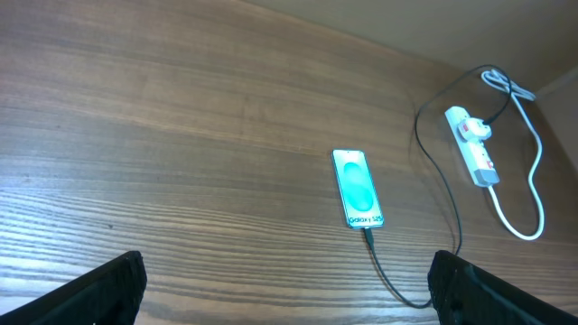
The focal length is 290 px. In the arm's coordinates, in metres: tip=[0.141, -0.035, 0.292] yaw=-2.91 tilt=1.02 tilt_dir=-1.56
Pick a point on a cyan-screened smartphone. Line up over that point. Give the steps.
Cyan-screened smartphone: at (364, 217)
Going straight down, the gripper lands at: (200, 312)
Gap right in the picture ≈ 0.241 m
Gap up in the picture ≈ 0.148 m
Picture right, in the arm's axes = (cos(yaw), sin(yaw)) = (cos(-2.91), sin(-2.91)) = (-0.973, -0.230)
Picture up, in the arm's axes = (-sin(yaw), cos(yaw)) = (0.230, -0.973)
Move = gap right × picture right + gap up × picture up = 0.241 × (-0.973, -0.230) + 0.148 × (0.230, -0.973) = (-0.200, -0.199) m
Target = tip + move = (0.141, -0.035) + (-0.200, -0.199) = (-0.059, -0.234) m
Length of the move = √((-0.200)² + (-0.199)²) = 0.282 m
Lined up to begin with (within 0.02 m)? 0.282 ≥ 0.02, so no
